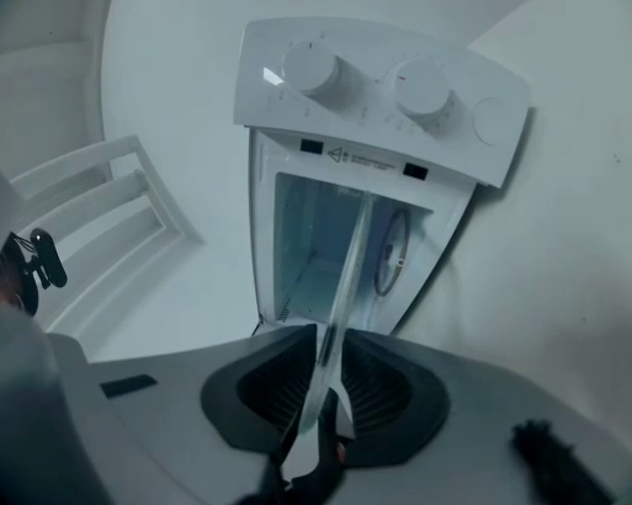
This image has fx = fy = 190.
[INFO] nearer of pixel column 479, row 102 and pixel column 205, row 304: pixel column 479, row 102
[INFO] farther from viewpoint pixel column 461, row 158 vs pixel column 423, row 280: pixel column 423, row 280
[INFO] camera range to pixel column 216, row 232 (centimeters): 79
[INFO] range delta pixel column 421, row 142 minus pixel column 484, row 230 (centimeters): -3
